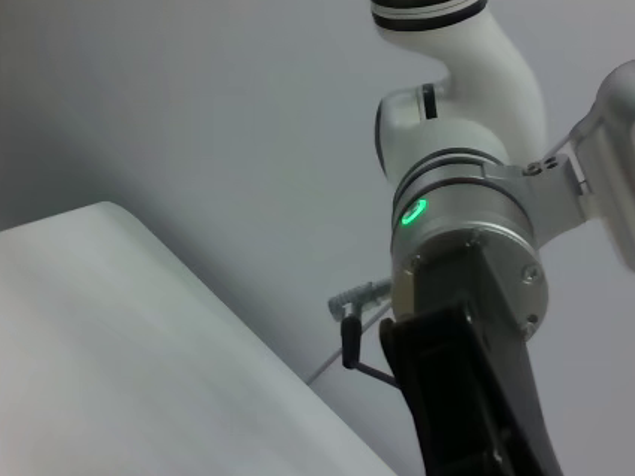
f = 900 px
[request] Depth comparison between the surface at (253, 384) and the surface at (147, 93): which is farther?
[reply] the surface at (147, 93)
[request] I want to know how far the surface at (256, 333) is from the camera.
[reply] 752 millimetres
[request] Which would the camera see as farther away: the surface at (102, 472) or the surface at (114, 349)?
[reply] the surface at (114, 349)
[request] Guess how far the surface at (316, 354) is from the lens.
[reply] 752 millimetres
[request] In this picture, how far from the camera is the surface at (426, 79)?
[reply] 716 millimetres
